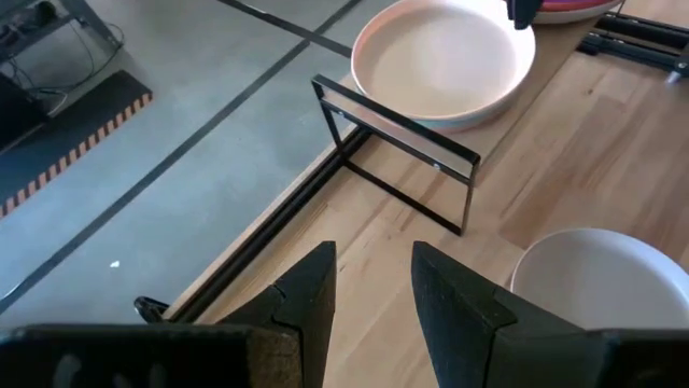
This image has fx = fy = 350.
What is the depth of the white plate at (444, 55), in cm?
35.6
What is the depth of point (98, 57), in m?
2.508
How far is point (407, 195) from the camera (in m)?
0.492
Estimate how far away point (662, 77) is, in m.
0.517
